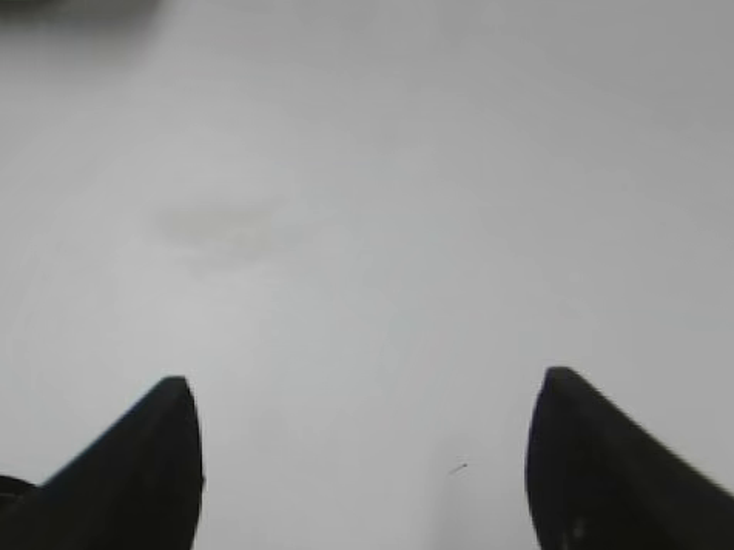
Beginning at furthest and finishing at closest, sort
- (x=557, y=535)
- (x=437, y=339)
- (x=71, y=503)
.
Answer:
(x=437, y=339) > (x=557, y=535) > (x=71, y=503)

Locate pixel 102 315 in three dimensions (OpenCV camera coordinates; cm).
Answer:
(-11.1, 1.7, 32.0)

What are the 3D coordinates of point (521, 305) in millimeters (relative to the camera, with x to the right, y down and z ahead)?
(64, 13, 311)

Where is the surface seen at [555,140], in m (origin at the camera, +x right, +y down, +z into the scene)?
(0.081, -0.058, 0.326)

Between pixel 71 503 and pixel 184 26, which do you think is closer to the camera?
pixel 71 503

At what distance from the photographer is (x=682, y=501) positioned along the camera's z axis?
0.081m

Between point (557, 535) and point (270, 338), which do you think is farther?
point (270, 338)

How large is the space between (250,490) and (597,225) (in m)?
0.178

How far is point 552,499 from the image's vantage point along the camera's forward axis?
0.109m

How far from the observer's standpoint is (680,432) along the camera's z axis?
296 millimetres

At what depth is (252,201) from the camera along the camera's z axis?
32.8 centimetres

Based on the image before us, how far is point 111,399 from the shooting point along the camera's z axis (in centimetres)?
31.3

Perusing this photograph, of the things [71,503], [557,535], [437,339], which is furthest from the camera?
[437,339]

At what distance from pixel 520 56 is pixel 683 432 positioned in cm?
17.3

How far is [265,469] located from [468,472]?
79 mm

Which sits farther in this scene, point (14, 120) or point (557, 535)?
point (14, 120)

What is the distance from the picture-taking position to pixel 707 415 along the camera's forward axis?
29.7 centimetres

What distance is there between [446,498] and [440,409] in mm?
34

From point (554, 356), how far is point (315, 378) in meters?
0.097

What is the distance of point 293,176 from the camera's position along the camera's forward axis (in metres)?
0.329

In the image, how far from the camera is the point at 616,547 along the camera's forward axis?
0.285 ft

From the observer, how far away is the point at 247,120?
33.6cm

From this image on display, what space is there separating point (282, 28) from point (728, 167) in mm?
203
